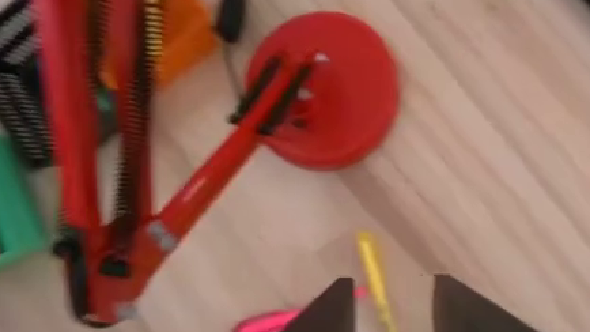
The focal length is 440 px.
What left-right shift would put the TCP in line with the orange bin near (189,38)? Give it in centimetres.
16.1 cm left
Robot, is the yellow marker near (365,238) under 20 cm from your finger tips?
Nope
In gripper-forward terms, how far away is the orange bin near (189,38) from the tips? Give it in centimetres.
33.8 cm
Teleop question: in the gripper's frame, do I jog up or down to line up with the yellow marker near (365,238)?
Down
